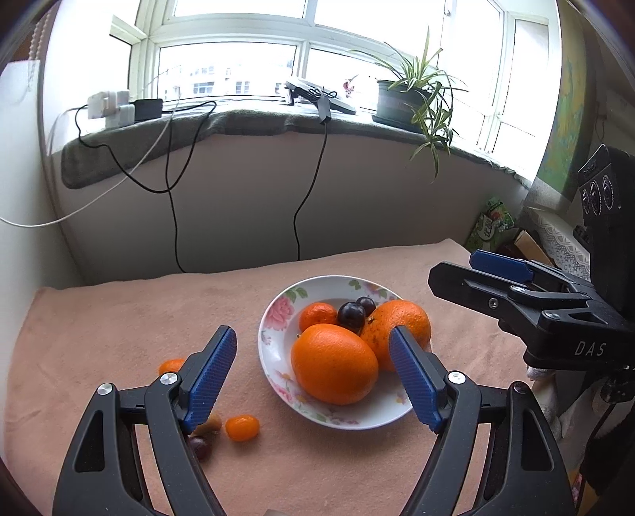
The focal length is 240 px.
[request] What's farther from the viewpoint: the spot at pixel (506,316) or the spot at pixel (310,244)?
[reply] the spot at pixel (310,244)
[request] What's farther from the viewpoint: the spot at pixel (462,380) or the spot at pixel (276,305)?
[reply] the spot at pixel (276,305)
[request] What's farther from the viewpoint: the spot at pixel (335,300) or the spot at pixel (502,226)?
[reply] the spot at pixel (502,226)
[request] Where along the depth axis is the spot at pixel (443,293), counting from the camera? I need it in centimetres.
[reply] about 11.2 cm
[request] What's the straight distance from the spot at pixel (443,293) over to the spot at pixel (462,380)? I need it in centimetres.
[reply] about 5.4 cm
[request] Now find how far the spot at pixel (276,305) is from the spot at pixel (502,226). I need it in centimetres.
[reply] about 81.5 cm
